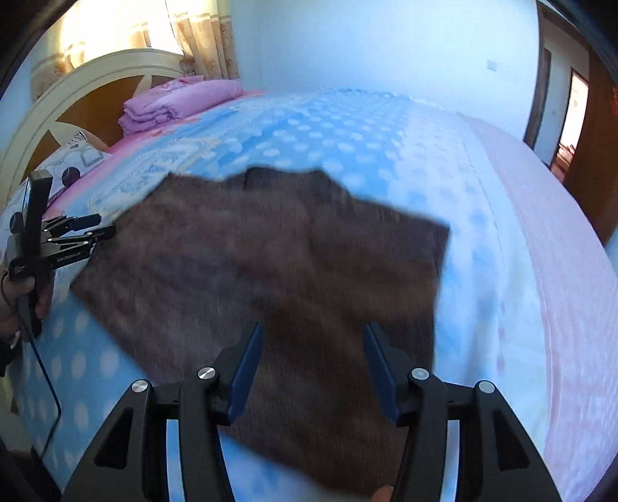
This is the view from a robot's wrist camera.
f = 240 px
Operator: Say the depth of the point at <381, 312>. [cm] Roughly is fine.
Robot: 16
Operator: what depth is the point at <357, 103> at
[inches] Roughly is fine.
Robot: 27
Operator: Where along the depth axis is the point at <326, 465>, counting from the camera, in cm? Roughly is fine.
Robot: 10
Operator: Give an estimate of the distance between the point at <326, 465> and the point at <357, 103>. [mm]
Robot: 915
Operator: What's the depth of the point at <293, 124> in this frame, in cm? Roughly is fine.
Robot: 49
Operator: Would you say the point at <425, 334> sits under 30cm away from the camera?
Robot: yes
